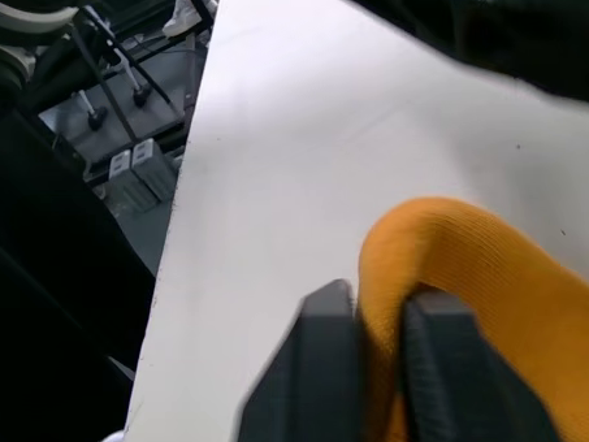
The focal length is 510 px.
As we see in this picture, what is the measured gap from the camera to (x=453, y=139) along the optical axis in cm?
21.5

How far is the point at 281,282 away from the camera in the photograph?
0.671 ft

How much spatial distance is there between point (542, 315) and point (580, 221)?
2.59 inches

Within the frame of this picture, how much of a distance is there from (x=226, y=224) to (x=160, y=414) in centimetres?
9.4

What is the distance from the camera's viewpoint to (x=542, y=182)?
0.579 feet

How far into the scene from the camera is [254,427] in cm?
6.2

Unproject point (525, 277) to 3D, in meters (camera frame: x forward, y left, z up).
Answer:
(0.103, -0.049, -0.012)

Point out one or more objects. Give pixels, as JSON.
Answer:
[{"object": "fabric", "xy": [538, 363]}]

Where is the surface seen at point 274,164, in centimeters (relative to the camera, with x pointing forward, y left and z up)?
(26.3, 1.0, 2.9)

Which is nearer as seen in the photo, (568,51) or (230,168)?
(568,51)

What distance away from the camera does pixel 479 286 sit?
9.8 centimetres

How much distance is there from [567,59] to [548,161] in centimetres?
12.5

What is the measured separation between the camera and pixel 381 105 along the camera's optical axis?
0.257 metres

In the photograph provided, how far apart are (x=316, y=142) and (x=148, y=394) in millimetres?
141

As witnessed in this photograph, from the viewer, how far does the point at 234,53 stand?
1.268ft

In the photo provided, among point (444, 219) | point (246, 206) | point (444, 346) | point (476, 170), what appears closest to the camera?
point (444, 346)

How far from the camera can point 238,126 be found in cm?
30.8
